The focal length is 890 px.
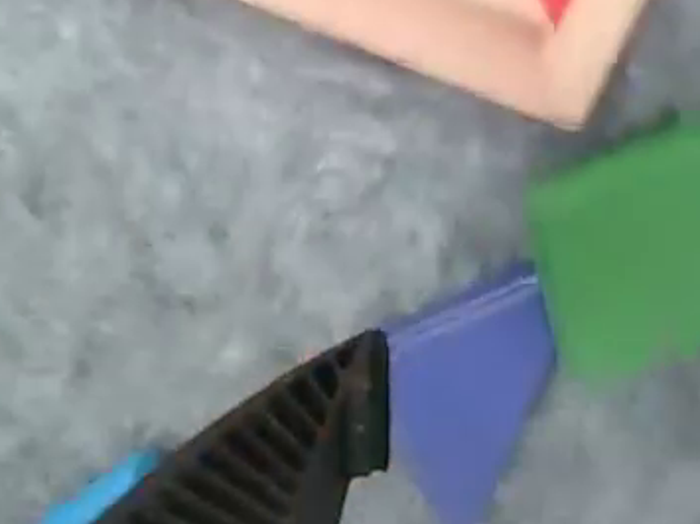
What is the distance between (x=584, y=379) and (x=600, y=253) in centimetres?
2.5

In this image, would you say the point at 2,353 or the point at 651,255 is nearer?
the point at 651,255

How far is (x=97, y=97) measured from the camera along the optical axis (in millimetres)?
148

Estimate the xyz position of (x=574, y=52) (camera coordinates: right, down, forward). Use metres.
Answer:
(0.033, -0.031, 0.128)

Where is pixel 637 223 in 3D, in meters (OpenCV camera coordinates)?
(0.046, -0.006, 0.139)

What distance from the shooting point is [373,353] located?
0.12 m

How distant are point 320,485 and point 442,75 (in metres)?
0.06

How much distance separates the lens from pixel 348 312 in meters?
0.16

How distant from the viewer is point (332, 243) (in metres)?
0.16

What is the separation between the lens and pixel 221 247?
15.8 centimetres

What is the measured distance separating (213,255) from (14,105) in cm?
4.0

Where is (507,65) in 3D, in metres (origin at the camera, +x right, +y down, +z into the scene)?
(0.023, -0.029, 0.130)

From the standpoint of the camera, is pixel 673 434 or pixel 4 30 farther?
pixel 673 434

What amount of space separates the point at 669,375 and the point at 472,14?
7.9 cm

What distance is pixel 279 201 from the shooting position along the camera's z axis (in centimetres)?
15.3

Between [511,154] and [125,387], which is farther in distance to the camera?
[125,387]

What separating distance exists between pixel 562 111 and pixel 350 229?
0.140ft

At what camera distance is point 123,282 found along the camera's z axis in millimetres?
164

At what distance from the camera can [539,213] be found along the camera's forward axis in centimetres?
13.9

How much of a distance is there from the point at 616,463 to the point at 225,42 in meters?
0.11

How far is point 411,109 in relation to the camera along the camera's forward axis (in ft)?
0.47
